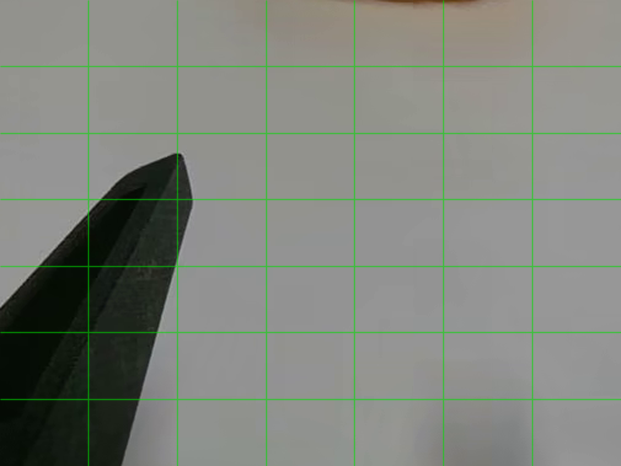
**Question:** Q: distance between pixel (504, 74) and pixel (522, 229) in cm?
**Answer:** 9.8 centimeters.

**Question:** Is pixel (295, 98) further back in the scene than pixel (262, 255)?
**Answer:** Yes.

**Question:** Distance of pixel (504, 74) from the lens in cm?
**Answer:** 35.9 centimeters.

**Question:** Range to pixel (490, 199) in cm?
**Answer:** 30.3 centimeters.

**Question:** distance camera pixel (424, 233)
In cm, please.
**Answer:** 29.1 centimeters.

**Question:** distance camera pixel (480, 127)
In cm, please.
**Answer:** 33.4 centimeters.

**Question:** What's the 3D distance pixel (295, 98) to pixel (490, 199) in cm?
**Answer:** 9.5 centimeters.

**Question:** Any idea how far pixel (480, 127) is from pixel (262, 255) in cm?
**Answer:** 11.5 centimeters.

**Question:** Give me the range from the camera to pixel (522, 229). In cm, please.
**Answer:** 29.4 centimeters.

